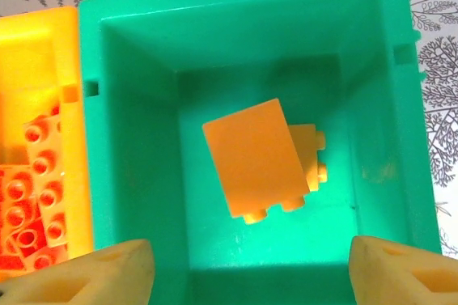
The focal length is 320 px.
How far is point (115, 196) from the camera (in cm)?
11.5
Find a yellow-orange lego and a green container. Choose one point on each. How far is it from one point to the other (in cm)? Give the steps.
Yellow-orange lego: at (253, 155), depth ≈ 12.2 cm
Green container: at (133, 141), depth ≈ 13.1 cm
Difference across the image ≈ 5.0 cm
Depth difference = 13.1 - 12.2 = 0.9 cm
Straight-line distance = sqrt(difference across the image^2 + depth difference^2) = sqrt(5.0^2 + 0.9^2) = 5.1 cm
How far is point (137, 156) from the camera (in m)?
0.13
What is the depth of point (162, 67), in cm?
17.0
